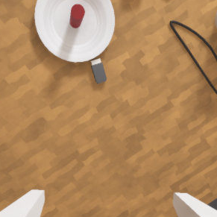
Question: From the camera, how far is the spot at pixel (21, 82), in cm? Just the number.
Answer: 42.7

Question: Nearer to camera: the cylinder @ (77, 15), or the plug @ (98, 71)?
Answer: cylinder

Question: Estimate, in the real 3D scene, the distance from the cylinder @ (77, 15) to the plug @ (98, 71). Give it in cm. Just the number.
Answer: 12.2

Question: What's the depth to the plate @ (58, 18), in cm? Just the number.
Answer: 41.9

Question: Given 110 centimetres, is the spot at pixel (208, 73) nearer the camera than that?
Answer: yes

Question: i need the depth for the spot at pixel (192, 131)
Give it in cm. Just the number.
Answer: 53.2

